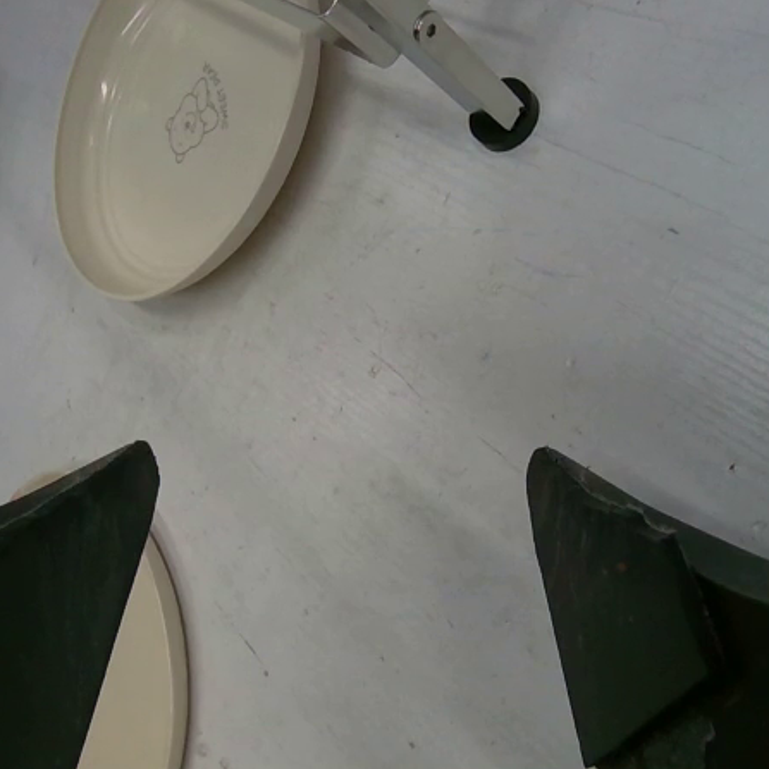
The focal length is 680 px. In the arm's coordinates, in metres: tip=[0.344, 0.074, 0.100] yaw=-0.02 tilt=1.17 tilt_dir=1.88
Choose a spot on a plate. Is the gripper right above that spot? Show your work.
Plate: at (190, 90)
Where the gripper would land: (512, 479)
Error right in the picture ≈ -0.168 m
Error up in the picture ≈ 0.201 m
Picture right, in the arm's axes = (cos(yaw), sin(yaw)) = (cos(-0.02), sin(-0.02)) = (1.000, -0.020)
Picture up, in the arm's axes = (-sin(yaw), cos(yaw)) = (0.020, 1.000)
Move = error right × picture right + error up × picture up = -0.168 × (1.000, -0.020) + 0.201 × (0.020, 1.000) = (-0.164, 0.204) m
Goal = tip + move = (0.344, 0.074) + (-0.164, 0.204) = (0.180, 0.278) m
Length of the move = √((-0.164)² + 0.204²) = 0.262 m
Lined up (within 0.02 m)? 0.262 ≥ 0.02, so no
